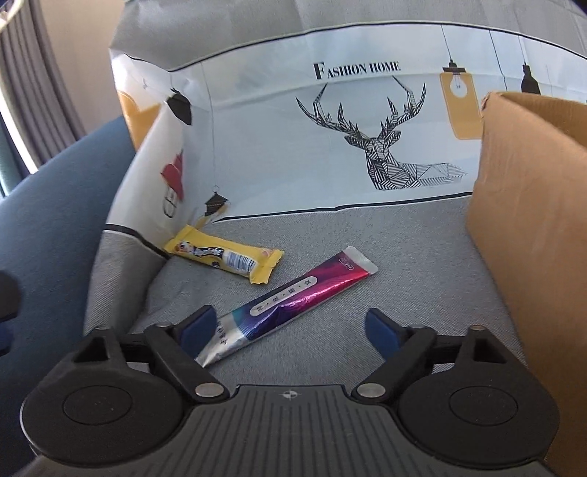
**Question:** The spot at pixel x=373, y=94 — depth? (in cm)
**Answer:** Its depth is about 33.6 cm.

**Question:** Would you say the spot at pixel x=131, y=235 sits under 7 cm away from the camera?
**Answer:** Nope.

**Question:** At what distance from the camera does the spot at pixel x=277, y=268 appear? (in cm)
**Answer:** I'd say 23.4 cm.

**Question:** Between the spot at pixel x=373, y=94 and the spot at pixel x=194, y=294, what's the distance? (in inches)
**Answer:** It's about 13.6 in.

